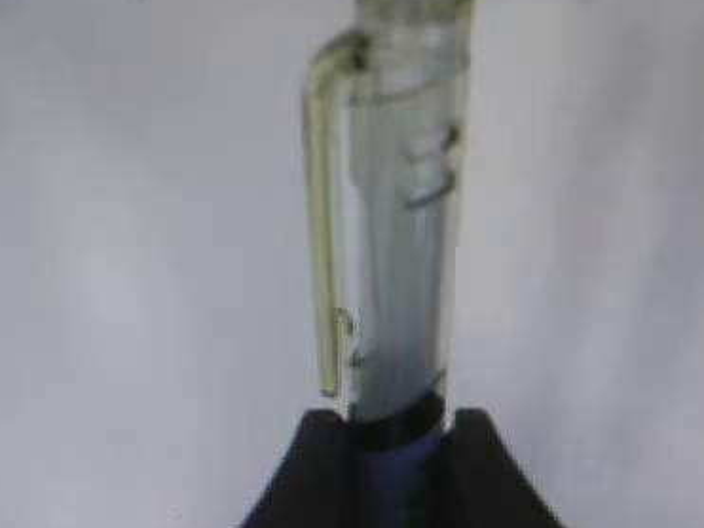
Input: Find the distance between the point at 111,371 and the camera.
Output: About 21.6 cm from the camera.
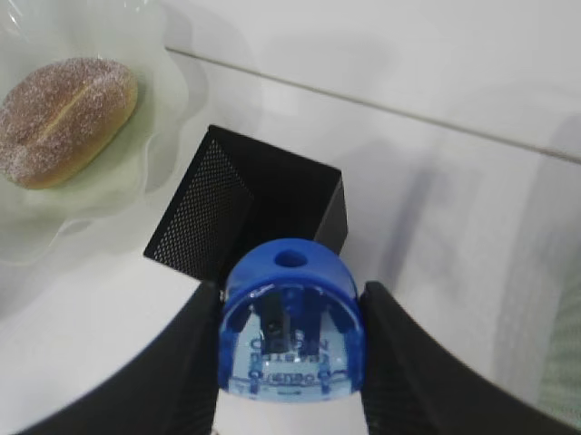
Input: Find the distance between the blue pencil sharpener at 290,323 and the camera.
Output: About 9.6 cm from the camera.
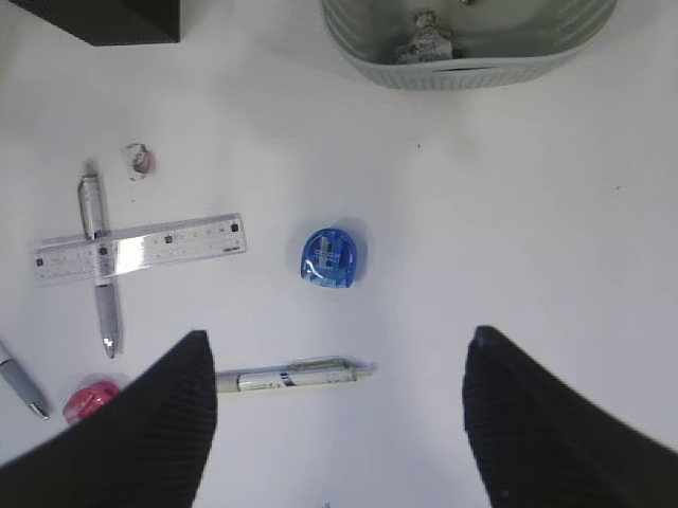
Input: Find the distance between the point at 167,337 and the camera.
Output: About 39.1 cm from the camera.
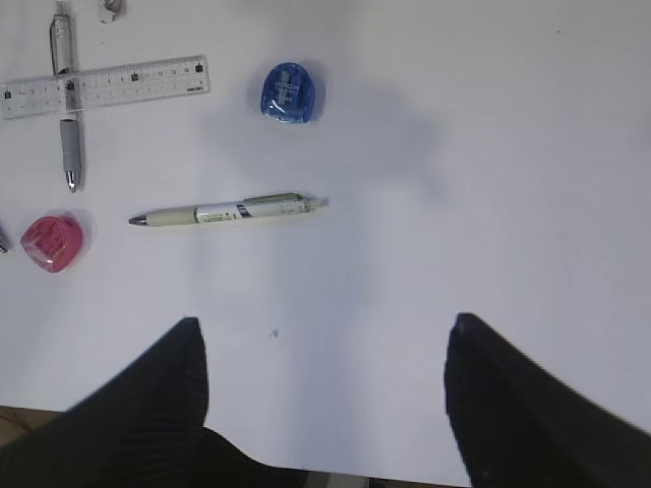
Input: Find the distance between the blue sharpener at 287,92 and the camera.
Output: About 35.4 cm from the camera.
